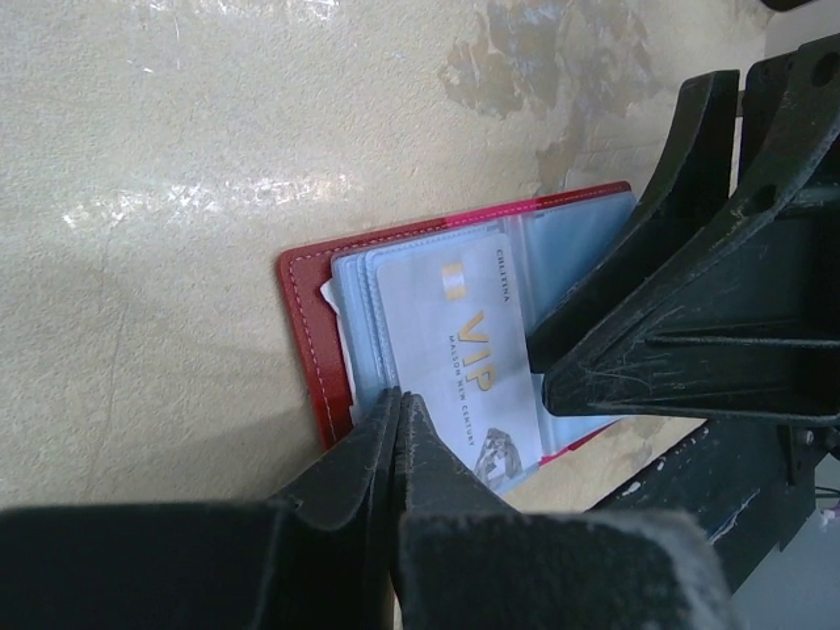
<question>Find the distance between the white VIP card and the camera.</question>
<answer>16.0 centimeters.</answer>
